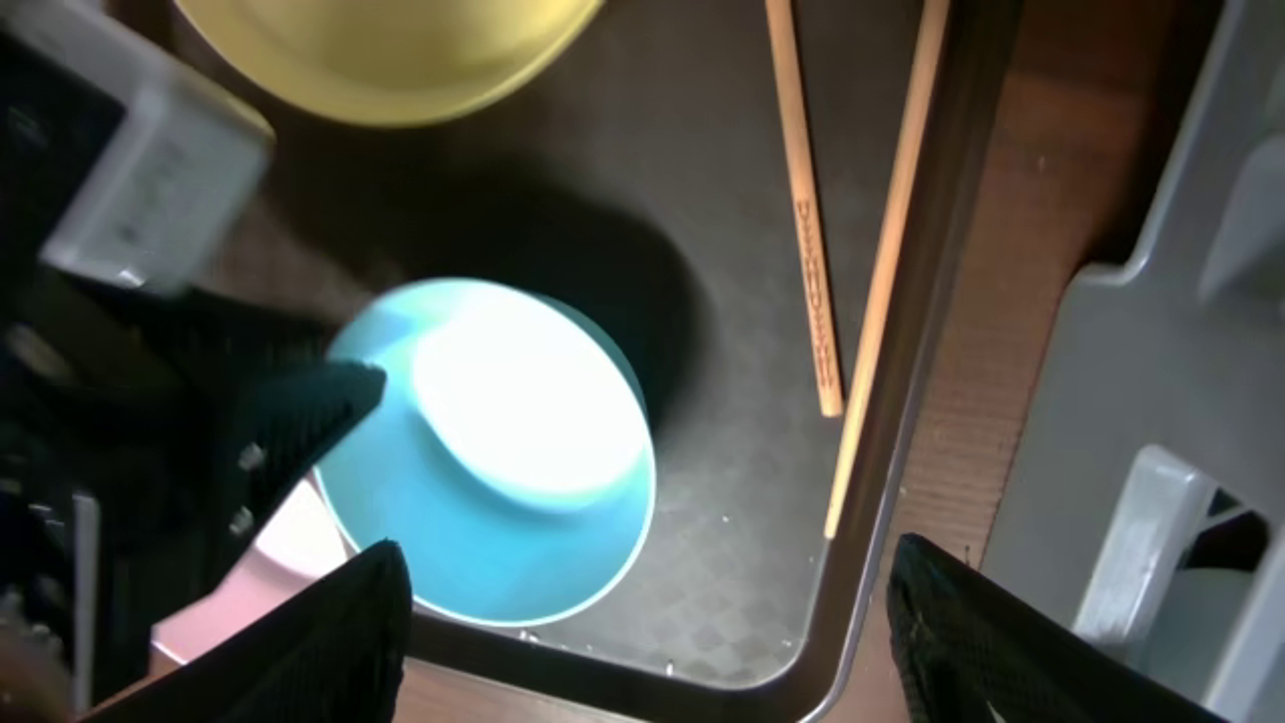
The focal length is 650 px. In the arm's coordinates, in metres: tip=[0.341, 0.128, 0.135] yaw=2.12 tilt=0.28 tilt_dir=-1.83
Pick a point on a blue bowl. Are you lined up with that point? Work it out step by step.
Blue bowl: at (515, 565)
Going straight down, the gripper lands at: (717, 368)
Gap right in the picture ≈ -0.067 m
Gap up in the picture ≈ -0.069 m
Picture right, in the arm's axes = (cos(yaw), sin(yaw)) = (cos(2.12), sin(2.12)) = (-0.522, 0.853)
Picture up, in the arm's axes = (-sin(yaw), cos(yaw)) = (-0.853, -0.522)
Move = gap right × picture right + gap up × picture up = -0.067 × (-0.522, 0.853) + (-0.069) × (-0.853, -0.522) = (0.094, -0.021) m
New position = tip + move = (0.341, 0.128) + (0.094, -0.021) = (0.435, 0.107) m
Distance to move = √(0.094² + (-0.021)²) = 0.096 m
Lined up (within 0.02 m)? 0.096 ≥ 0.02, so no
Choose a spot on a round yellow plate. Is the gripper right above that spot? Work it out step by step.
Round yellow plate: at (372, 61)
Going straight down, the gripper lands at: (717, 368)
Gap right in the picture ≈ -0.123 m
Gap up in the picture ≈ 0.105 m
Picture right, in the arm's axes = (cos(yaw), sin(yaw)) = (cos(2.12), sin(2.12)) = (-0.522, 0.853)
Picture up, in the arm's axes = (-sin(yaw), cos(yaw)) = (-0.853, -0.522)
Move = gap right × picture right + gap up × picture up = -0.123 × (-0.522, 0.853) + 0.105 × (-0.853, -0.522) = (-0.025, -0.160) m
New position = tip + move = (0.341, 0.128) + (-0.025, -0.160) = (0.316, -0.032) m
Distance to move = √((-0.025)² + (-0.160)²) = 0.162 m
Lined up (within 0.02 m)? 0.162 ≥ 0.02, so no
